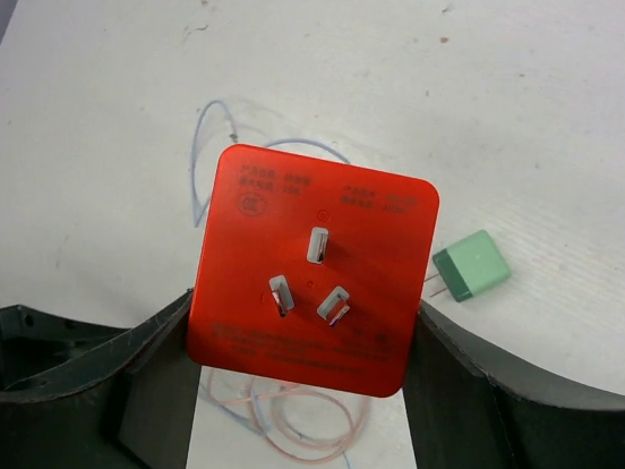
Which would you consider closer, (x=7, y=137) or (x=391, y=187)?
(x=391, y=187)

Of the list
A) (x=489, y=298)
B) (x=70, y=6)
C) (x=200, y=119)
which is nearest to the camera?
(x=489, y=298)

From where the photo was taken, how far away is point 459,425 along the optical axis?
0.283ft

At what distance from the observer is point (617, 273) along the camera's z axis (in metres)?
0.32

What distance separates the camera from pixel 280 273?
0.376 ft

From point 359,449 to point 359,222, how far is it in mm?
313

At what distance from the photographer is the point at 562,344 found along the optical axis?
0.32m

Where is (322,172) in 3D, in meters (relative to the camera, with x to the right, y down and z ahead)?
(0.002, -0.016, 0.114)

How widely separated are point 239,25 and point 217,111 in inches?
3.60

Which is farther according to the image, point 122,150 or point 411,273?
point 122,150

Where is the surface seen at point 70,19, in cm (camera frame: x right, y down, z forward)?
(-30.2, -26.8, 55.4)

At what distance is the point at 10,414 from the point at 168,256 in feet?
1.40

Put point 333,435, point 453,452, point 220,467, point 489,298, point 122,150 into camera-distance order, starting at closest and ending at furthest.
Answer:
point 453,452
point 489,298
point 333,435
point 220,467
point 122,150

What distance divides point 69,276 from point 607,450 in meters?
0.56

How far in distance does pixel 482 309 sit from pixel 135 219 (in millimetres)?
360

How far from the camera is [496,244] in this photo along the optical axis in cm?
34.8

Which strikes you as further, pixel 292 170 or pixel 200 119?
pixel 200 119

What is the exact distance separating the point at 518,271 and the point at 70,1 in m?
0.60

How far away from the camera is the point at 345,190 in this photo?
0.374ft

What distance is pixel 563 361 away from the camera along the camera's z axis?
32.3 cm

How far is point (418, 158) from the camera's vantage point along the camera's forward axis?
0.38 metres

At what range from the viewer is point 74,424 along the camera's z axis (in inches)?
2.46

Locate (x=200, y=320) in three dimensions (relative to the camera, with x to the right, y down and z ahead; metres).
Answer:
(-0.029, 0.022, 0.115)
